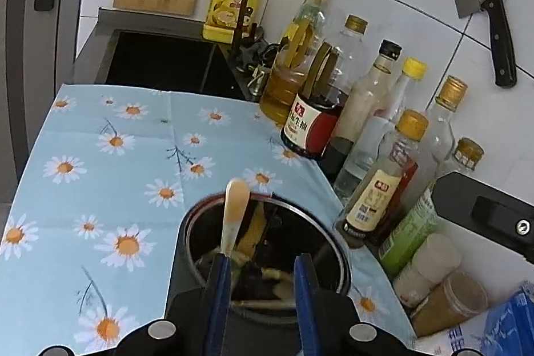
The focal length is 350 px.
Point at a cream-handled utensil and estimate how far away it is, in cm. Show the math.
Position in the image: (235, 194)
Opposite edges: (232, 251), (239, 177)
Size in pixels = √((239 - 232)² + (251 - 177)²) = 74 px
Actual size ≈ 5.2 cm
Depth = focal length · actual size / size in pixels = 350 · 5.2 / 74 = 24.6 cm
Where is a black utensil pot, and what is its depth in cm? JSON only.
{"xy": [261, 340], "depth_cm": 17.3}
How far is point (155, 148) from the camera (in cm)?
52.3
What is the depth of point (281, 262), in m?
0.26
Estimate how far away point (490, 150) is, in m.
0.37
